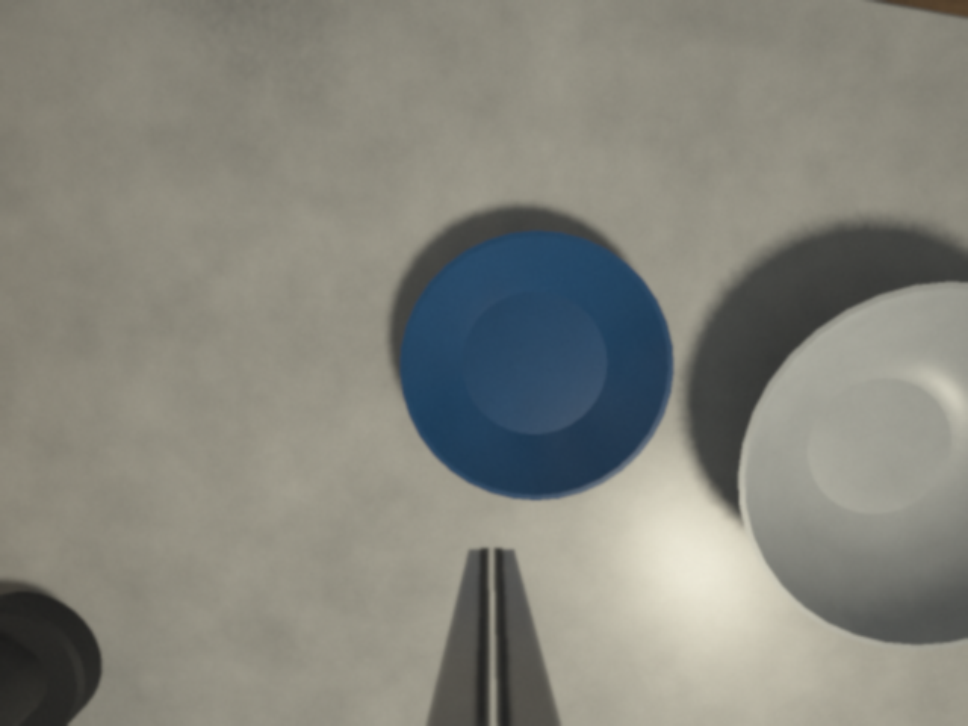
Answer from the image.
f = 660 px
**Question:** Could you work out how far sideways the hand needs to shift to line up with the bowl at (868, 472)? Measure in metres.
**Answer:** My estimate is 0.214 metres to the right.

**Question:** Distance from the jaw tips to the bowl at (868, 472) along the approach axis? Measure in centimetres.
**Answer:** About 23.2 centimetres.

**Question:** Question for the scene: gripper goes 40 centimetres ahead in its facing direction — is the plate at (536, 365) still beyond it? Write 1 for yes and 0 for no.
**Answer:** 0

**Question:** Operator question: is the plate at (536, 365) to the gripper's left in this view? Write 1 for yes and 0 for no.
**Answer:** 0

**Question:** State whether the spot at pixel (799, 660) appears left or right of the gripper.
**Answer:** Right, judging by the image.

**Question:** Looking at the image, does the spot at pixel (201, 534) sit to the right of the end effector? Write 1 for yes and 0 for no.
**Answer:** 0

